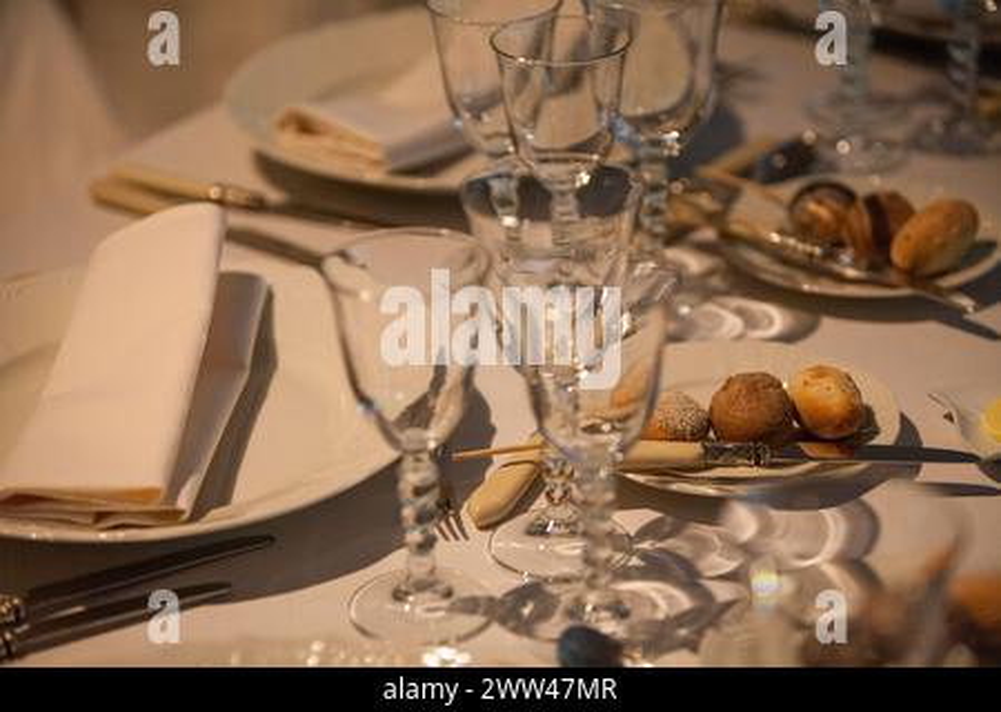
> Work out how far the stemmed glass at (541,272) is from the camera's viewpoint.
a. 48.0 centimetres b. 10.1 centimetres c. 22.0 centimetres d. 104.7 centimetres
d. 104.7 centimetres
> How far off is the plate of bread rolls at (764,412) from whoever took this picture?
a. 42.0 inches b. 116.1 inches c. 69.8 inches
a. 42.0 inches
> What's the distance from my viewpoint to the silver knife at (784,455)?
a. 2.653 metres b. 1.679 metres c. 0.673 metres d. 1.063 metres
d. 1.063 metres
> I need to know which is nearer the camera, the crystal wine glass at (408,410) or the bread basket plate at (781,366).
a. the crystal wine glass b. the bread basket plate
a. the crystal wine glass
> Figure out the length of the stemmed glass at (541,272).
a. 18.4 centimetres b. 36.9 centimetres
a. 18.4 centimetres
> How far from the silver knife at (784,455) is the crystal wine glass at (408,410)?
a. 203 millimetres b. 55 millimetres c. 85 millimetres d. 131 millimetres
a. 203 millimetres
